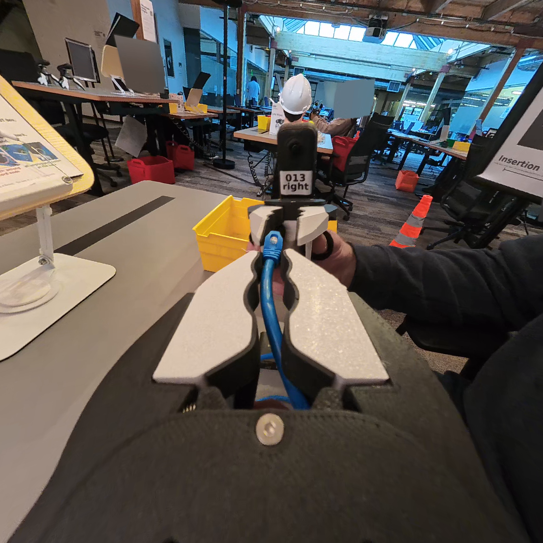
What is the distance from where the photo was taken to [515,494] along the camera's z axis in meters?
0.217

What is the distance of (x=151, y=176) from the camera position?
8.348 ft

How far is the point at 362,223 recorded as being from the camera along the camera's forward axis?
8.772 feet

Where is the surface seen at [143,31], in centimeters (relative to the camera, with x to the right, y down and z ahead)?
(-183.5, -344.5, 327.4)

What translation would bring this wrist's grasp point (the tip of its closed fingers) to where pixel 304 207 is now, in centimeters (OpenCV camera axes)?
(3.5, -5.7, 9.8)

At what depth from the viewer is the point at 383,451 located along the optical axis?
0.150ft

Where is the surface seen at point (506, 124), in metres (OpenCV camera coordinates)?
(0.517, -0.323, 0.501)

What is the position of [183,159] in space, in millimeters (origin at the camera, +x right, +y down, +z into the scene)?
(-1258, -1608, 3274)

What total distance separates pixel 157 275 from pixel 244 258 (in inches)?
16.37

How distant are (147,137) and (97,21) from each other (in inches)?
167.17

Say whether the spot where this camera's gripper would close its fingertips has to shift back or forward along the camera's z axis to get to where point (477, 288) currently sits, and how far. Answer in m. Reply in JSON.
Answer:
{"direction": "forward", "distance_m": 0.187}

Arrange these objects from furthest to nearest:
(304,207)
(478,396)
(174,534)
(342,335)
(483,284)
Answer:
(483,284) > (478,396) > (304,207) > (342,335) > (174,534)

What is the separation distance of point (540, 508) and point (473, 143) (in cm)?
276.3

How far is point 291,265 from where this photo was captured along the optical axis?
0.111 metres

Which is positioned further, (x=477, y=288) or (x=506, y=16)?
(x=506, y=16)

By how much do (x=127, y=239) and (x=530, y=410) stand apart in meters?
0.731

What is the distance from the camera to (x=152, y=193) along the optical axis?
802mm

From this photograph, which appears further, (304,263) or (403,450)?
(304,263)

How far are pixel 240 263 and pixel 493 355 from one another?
38.0 centimetres

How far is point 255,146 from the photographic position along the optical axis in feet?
6.134

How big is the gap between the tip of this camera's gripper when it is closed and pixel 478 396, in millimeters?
345

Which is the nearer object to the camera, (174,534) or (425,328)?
(174,534)

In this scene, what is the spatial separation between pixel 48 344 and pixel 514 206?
3.065ft

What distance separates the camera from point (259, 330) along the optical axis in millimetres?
387

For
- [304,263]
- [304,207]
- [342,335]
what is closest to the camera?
[342,335]

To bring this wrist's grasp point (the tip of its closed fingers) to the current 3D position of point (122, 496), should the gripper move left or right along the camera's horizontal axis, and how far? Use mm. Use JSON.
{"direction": "left", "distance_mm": 27}

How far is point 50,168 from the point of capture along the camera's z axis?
0.351 m
